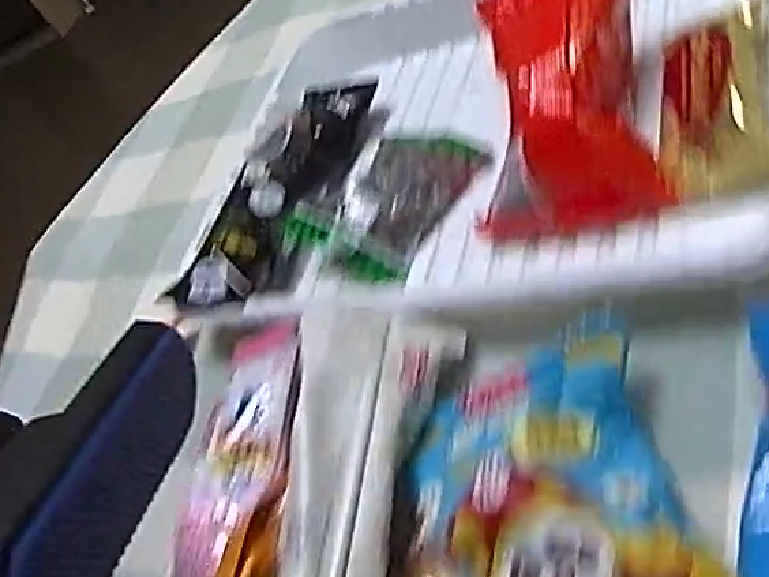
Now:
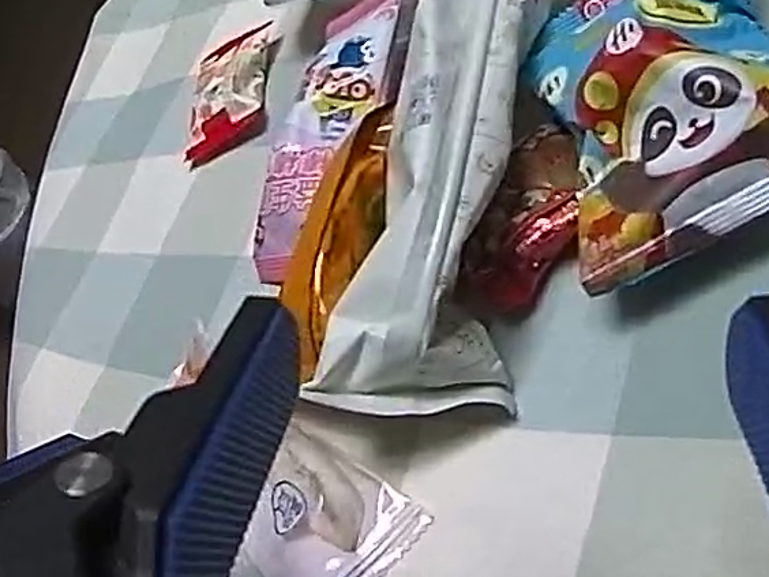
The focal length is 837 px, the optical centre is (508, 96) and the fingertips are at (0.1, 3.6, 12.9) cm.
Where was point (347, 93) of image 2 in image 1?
[247, 451]
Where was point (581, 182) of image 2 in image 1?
out of view
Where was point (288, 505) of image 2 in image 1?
out of view
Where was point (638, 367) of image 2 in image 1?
out of view
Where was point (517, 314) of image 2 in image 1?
out of view
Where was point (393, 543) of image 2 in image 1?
out of view
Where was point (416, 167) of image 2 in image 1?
out of view
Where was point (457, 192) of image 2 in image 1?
out of view
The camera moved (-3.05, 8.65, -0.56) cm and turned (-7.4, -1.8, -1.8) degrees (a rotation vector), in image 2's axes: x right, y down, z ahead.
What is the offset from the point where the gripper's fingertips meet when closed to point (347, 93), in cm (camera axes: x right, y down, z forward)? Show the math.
In image 1: (247, 451)
Lens distortion: too large to triangulate
Estimated depth ≈ 27.8 cm
Right of the camera = (x − centre x) × depth ÷ focal length = (347 − 508) × 27.8 ÷ 837 = -5.3 cm
Down from the camera = (y − centre y) × depth ÷ focal length = (93 − 96) × 27.8 ÷ 837 = -0.1 cm
Offset = (right, down, depth) − fingertips = (-5.3, -0.1, 27.8) − (0.1, 3.6, 12.9) = (-5.4, -3.7, 14.9) cm
If I closed now, would that point be between the fingertips? no
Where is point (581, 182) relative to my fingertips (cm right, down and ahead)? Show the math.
In image 1: out of view, so can't triangulate
Estimated depth ≈ 21.4 cm
Right of the camera = (x − centre x) × depth ÷ focal length = (581 − 508) × 21.4 ÷ 837 = 1.9 cm
Down from the camera = (y − centre y) × depth ÷ focal length = (182 − 96) × 21.4 ÷ 837 = 2.2 cm
Offset = (right, down, depth) − fingertips = (1.9, 2.2, 21.4) − (0.1, 3.6, 12.9) = (1.8, -1.4, 8.5) cm
If I closed now, would that point be between the fingertips? no
